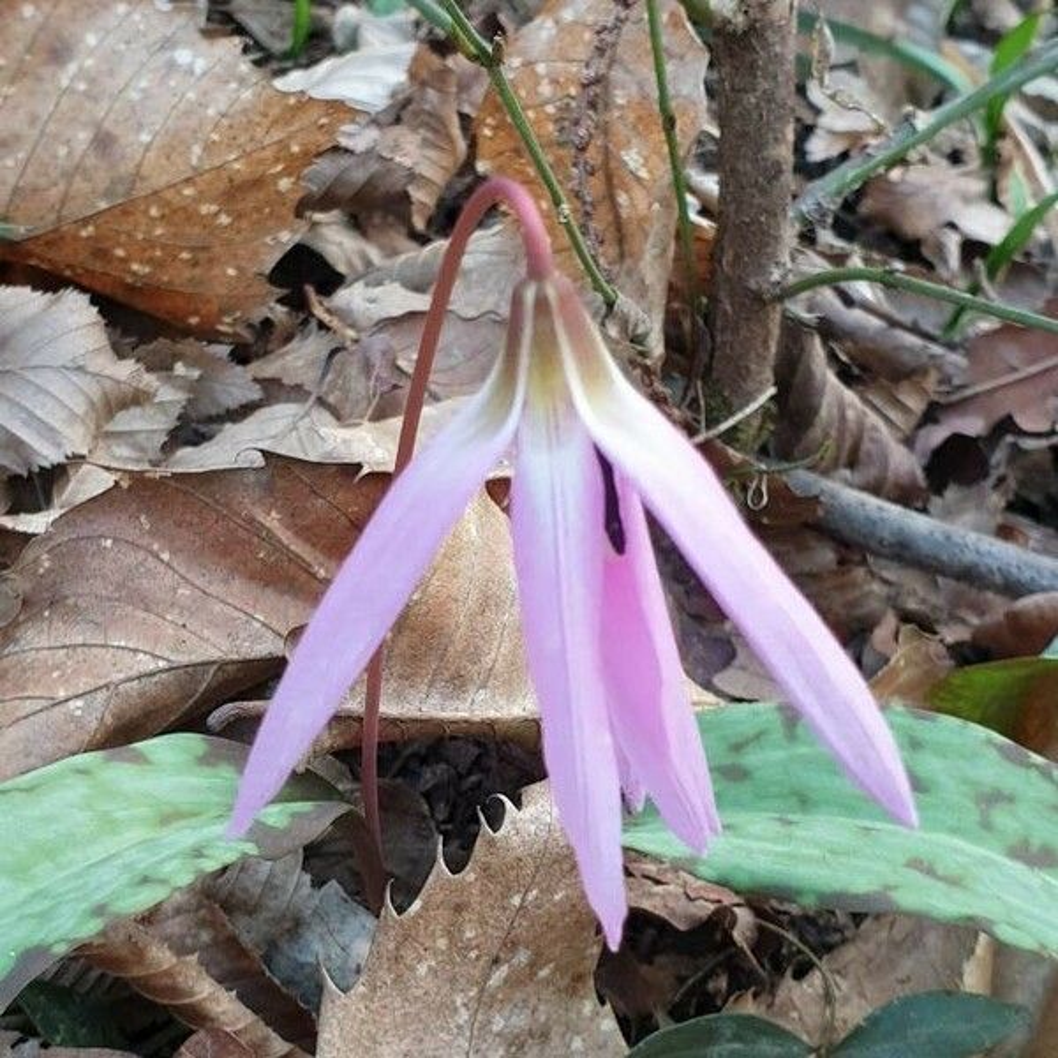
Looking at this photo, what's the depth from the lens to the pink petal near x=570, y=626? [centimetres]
That's 15.4 centimetres.

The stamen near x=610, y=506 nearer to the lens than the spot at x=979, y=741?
yes

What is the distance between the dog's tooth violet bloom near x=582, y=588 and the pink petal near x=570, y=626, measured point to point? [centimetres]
approx 0.3 centimetres

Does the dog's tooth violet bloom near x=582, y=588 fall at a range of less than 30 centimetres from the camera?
yes

